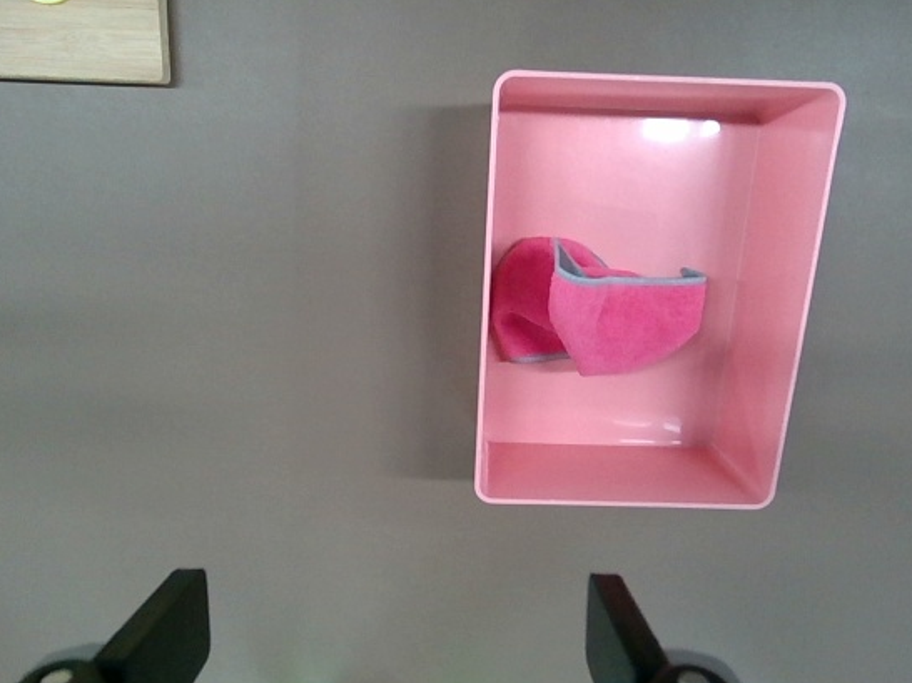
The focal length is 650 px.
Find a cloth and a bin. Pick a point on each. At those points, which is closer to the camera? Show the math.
Cloth: at (610, 318), depth ~ 49.1 cm
Bin: at (627, 475), depth ~ 55.2 cm
Comparison: 49.1 < 55.2
Closer: cloth
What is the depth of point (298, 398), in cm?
59.7
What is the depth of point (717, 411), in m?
0.598
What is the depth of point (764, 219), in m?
0.528
